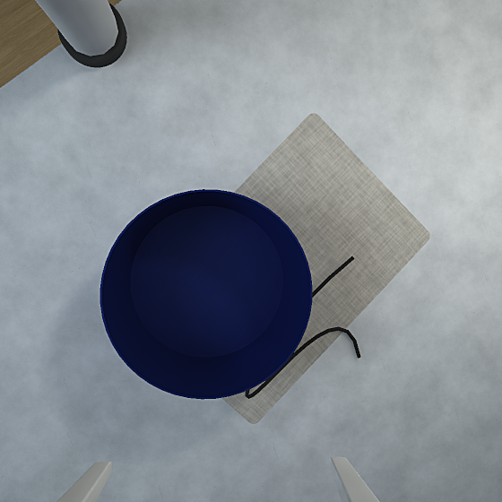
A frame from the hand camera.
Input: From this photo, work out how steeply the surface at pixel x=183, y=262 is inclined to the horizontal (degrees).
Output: Approx. 0 degrees
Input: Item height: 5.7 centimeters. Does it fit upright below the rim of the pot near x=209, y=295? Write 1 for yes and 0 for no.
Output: 1
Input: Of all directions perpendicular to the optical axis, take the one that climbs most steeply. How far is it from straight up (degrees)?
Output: Approx. 83 degrees
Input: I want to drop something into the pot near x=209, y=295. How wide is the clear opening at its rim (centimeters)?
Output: Approx. 25.2 centimeters
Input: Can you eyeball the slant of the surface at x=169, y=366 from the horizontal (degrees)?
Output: Approx. 84 degrees
